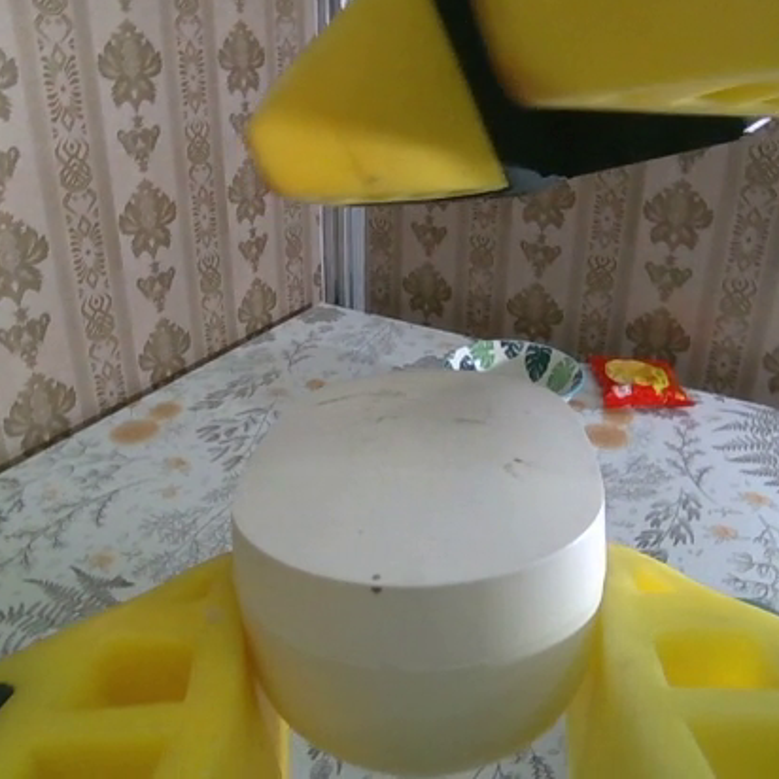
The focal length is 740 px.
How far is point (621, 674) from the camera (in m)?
0.062
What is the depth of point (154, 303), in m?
0.709
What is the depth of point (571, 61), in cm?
7.8
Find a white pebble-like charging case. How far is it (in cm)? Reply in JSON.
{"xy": [416, 562], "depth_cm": 6.2}
